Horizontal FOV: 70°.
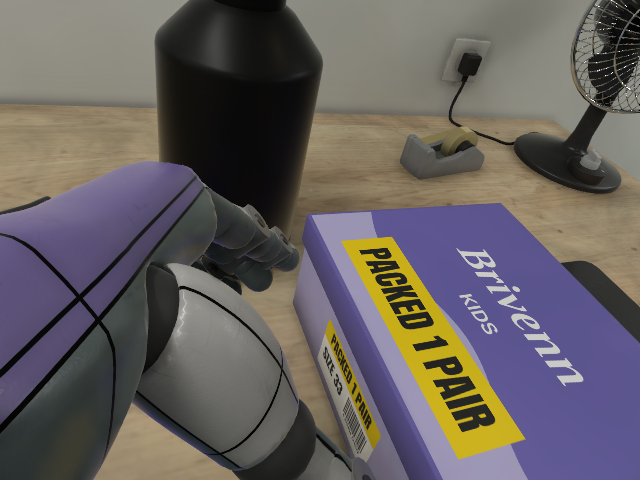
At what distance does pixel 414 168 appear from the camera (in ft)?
2.508

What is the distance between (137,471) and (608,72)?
0.877m

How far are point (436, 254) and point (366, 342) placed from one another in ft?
0.423

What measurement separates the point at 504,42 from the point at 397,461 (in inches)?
35.10

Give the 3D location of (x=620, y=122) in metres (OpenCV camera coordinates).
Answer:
(0.794, -0.311, 1.213)

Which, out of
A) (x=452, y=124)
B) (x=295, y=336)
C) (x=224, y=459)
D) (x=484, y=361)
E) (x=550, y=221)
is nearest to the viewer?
(x=224, y=459)

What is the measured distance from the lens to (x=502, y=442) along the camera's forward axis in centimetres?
28.6

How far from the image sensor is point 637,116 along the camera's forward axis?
3.999 feet

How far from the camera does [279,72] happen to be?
369 mm

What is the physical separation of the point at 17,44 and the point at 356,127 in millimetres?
554

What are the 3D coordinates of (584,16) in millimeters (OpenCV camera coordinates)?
(410, -347, 712)

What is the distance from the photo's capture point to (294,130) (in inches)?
16.31

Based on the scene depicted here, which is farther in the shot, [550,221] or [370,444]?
[550,221]

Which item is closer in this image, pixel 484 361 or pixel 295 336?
pixel 484 361

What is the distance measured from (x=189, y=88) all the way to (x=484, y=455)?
0.338 meters

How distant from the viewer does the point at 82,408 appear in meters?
0.062

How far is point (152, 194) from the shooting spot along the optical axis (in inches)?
4.08

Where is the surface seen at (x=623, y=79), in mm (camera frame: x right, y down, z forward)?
(488, -258, 738)

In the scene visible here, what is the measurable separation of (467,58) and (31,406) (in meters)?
0.973

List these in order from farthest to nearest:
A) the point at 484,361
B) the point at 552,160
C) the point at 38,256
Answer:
the point at 552,160
the point at 484,361
the point at 38,256

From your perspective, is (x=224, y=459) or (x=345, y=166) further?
(x=345, y=166)

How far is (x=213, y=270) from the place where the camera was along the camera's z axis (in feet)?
0.689

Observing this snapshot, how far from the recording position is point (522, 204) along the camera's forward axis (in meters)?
0.769
